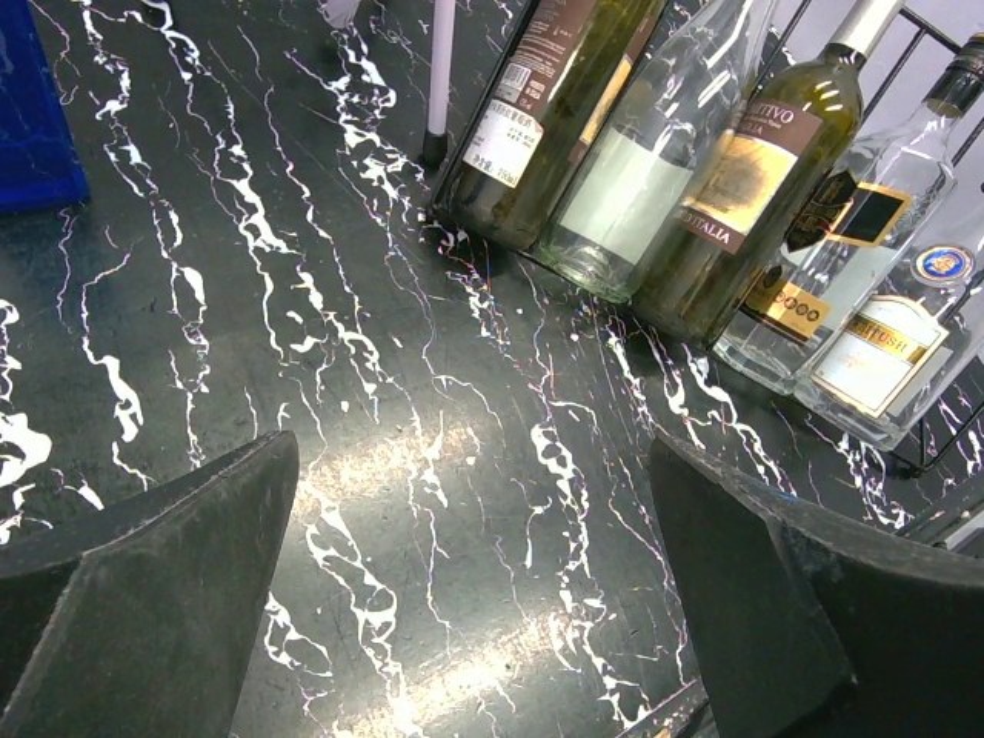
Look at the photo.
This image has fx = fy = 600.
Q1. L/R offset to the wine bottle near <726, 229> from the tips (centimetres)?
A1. right by 17.4 cm

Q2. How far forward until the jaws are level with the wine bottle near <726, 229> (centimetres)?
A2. 26.8 cm

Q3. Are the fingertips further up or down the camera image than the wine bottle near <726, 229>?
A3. down

